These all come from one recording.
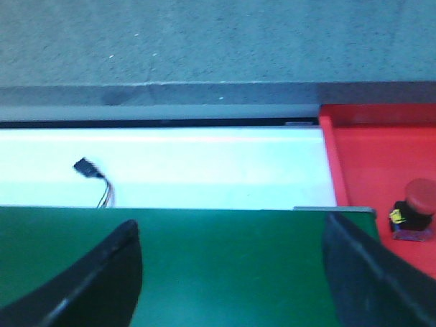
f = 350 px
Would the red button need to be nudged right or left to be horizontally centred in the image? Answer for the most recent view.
left
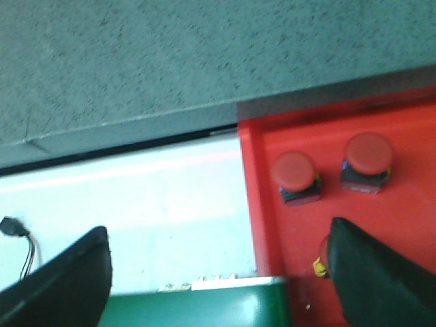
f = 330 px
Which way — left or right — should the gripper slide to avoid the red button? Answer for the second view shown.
left
